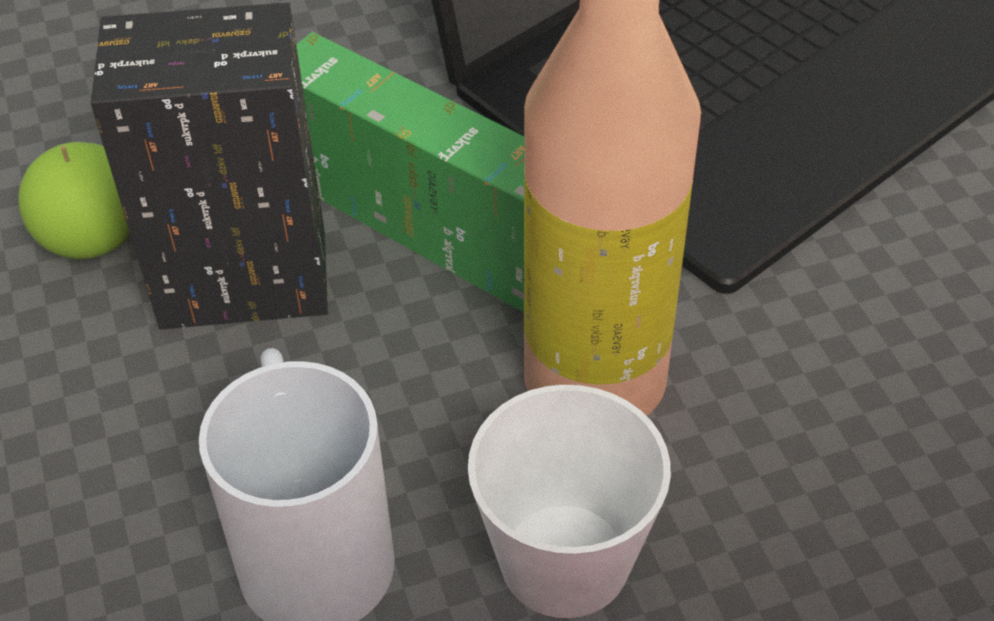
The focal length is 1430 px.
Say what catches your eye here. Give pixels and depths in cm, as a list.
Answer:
- box (417, 167): 76.0 cm
- mug (293, 457): 67.6 cm

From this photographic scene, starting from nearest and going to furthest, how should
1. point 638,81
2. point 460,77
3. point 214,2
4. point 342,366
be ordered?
1. point 638,81
2. point 342,366
3. point 460,77
4. point 214,2

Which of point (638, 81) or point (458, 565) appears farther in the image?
point (458, 565)

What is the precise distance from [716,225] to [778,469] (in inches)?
6.28

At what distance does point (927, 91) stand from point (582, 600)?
42.3cm

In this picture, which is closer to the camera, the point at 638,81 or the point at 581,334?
the point at 638,81

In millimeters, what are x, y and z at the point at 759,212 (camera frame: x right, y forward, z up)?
(150, 818, 56)

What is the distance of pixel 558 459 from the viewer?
0.68 metres

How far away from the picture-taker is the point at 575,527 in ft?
2.27

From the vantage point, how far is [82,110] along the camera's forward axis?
0.90m

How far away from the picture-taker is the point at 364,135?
77.2 centimetres

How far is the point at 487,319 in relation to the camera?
30.88 inches

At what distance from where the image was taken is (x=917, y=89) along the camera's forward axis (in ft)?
2.90

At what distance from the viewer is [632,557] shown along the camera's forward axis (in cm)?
63.4

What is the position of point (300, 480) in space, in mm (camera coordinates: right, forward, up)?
(-95, 691, -82)

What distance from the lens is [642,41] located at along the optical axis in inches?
22.47

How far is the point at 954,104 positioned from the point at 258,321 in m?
0.44

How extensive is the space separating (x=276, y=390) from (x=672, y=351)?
235 millimetres
